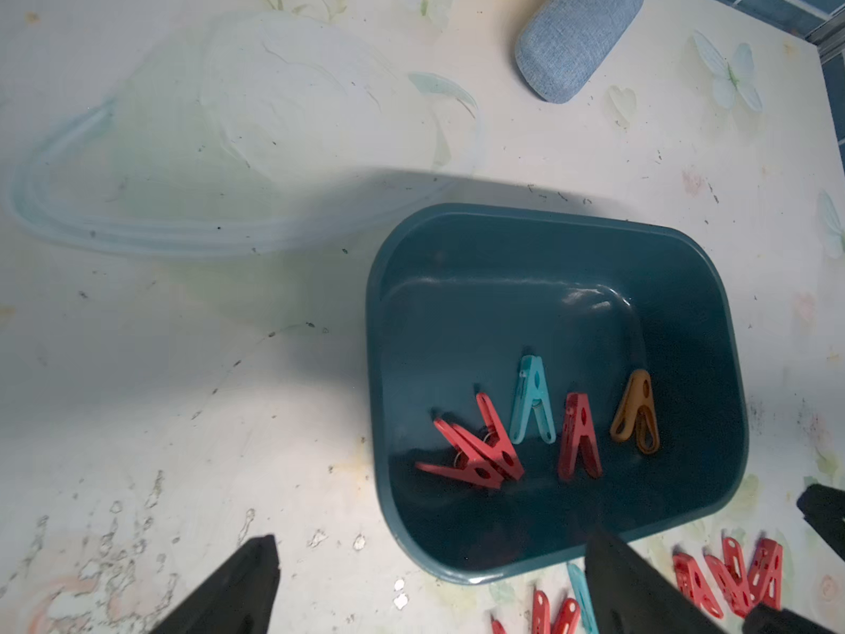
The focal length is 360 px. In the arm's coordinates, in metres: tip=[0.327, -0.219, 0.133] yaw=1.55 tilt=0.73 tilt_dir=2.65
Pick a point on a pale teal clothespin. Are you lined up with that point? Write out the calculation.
Pale teal clothespin: pixel (532, 388)
Where the gripper would land if lowered straight down: (378, 489)
Error right in the image ≈ 0.117 m
Error up in the image ≈ 0.040 m
Image right, in the arm's axes = (cos(yaw), sin(yaw)) = (cos(1.55), sin(1.55)) = (0.021, 1.000)
Image up, in the arm's axes = (-sin(yaw), cos(yaw)) = (-1.000, 0.021)
Move = error right × image right + error up × image up = 0.117 × (0.021, 1.000) + 0.040 × (-1.000, 0.021) = (-0.038, 0.118) m
Goal = tip + move = (0.327, -0.219) + (-0.038, 0.118) = (0.289, -0.101) m
Distance to move = √((-0.038)² + 0.118²) = 0.124 m
Lined up (within 0.02 m)? 0.124 ≥ 0.02, so no
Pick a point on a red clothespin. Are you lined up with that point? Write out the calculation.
Red clothespin: pixel (578, 428)
Where the gripper would land if lowered straight down: (378, 489)
Error right in the image ≈ 0.153 m
Error up in the image ≈ 0.015 m
Image right, in the arm's axes = (cos(yaw), sin(yaw)) = (cos(1.55), sin(1.55)) = (0.021, 1.000)
Image up, in the arm's axes = (-sin(yaw), cos(yaw)) = (-1.000, 0.021)
Move = error right × image right + error up × image up = 0.153 × (0.021, 1.000) + 0.015 × (-1.000, 0.021) = (-0.012, 0.153) m
Goal = tip + move = (0.327, -0.219) + (-0.012, 0.153) = (0.315, -0.066) m
Distance to move = √((-0.012)² + 0.153²) = 0.153 m
Lined up (within 0.02 m)? 0.153 ≥ 0.02, so no
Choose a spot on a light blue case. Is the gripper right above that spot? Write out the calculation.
Light blue case: pixel (568, 39)
Where the gripper would land if lowered straight down: (378, 489)
Error right in the image ≈ 0.141 m
Error up in the image ≈ 0.279 m
Image right, in the arm's axes = (cos(yaw), sin(yaw)) = (cos(1.55), sin(1.55)) = (0.021, 1.000)
Image up, in the arm's axes = (-sin(yaw), cos(yaw)) = (-1.000, 0.021)
Move = error right × image right + error up × image up = 0.141 × (0.021, 1.000) + 0.279 × (-1.000, 0.021) = (-0.276, 0.147) m
Goal = tip + move = (0.327, -0.219) + (-0.276, 0.147) = (0.051, -0.072) m
Distance to move = √((-0.276)² + 0.147²) = 0.313 m
Lined up (within 0.02 m)? 0.313 ≥ 0.02, so no
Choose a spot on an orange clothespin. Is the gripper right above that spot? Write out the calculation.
Orange clothespin: pixel (635, 412)
Where the gripper would land if lowered straight down: (378, 489)
Error right in the image ≈ 0.205 m
Error up in the image ≈ 0.024 m
Image right, in the arm's axes = (cos(yaw), sin(yaw)) = (cos(1.55), sin(1.55)) = (0.021, 1.000)
Image up, in the arm's axes = (-sin(yaw), cos(yaw)) = (-1.000, 0.021)
Move = error right × image right + error up × image up = 0.205 × (0.021, 1.000) + 0.024 × (-1.000, 0.021) = (-0.020, 0.206) m
Goal = tip + move = (0.327, -0.219) + (-0.020, 0.206) = (0.307, -0.013) m
Distance to move = √((-0.020)² + 0.206²) = 0.207 m
Lined up (within 0.02 m)? 0.207 ≥ 0.02, so no
